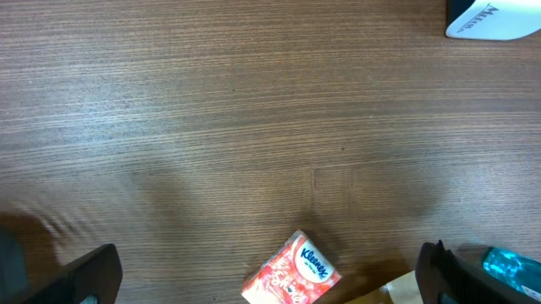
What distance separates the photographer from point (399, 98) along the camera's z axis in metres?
0.29

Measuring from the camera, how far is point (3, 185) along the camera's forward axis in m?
0.26

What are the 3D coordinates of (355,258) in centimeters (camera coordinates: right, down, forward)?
(8.2, 10.2, 28.3)

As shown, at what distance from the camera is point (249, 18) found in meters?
0.28

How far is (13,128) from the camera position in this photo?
258 millimetres

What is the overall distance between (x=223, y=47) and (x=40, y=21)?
163 mm

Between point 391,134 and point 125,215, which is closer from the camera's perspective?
point 125,215

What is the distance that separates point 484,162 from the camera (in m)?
0.29

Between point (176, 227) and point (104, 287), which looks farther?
point (176, 227)

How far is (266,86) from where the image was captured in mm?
277

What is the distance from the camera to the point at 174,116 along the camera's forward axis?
269 millimetres

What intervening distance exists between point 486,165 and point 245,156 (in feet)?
0.79

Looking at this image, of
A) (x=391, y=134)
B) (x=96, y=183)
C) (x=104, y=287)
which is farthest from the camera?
(x=391, y=134)

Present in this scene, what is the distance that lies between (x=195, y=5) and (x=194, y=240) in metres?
0.22

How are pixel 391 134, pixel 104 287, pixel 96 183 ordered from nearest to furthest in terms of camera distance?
pixel 104 287
pixel 96 183
pixel 391 134

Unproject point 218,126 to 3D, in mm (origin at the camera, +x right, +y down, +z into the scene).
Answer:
(-48, -23, 273)

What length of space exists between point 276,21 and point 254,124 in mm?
99

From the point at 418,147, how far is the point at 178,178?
23.1 centimetres

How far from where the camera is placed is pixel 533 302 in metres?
0.06

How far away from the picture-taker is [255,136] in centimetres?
27.5

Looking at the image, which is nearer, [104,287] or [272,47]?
[104,287]

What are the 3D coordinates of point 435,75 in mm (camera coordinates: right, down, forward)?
(163, -76, 291)

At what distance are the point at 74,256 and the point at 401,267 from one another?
0.31 meters
